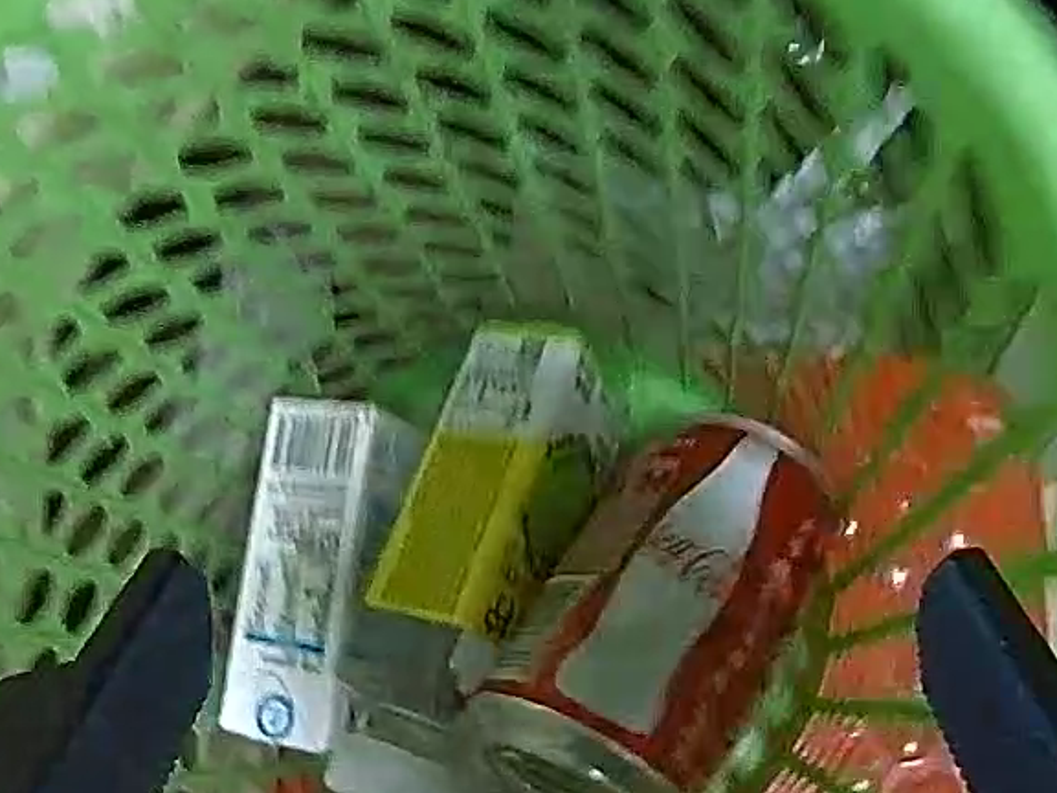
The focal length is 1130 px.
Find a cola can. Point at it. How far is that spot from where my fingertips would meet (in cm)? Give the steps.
Where the fingertips would meet: pixel (564, 583), depth: about 12.9 cm
Cola can: pixel (615, 702), depth: about 26.0 cm
Forward = object depth - fingertip depth = 26.0 - 12.9 = 13.1 cm
Right of the fingertips: about 1.4 cm
Down from the fingertips: about 6.8 cm
Distance = sqrt(forward^2 + right^2 + down^2) = sqrt(13.1^2 + 1.4^2 + 6.8^2) = 14.8 cm
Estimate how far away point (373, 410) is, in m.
0.333
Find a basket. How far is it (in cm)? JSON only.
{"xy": [331, 72], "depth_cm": 26.7}
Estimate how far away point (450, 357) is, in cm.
39.2
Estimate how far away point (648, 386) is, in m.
0.384
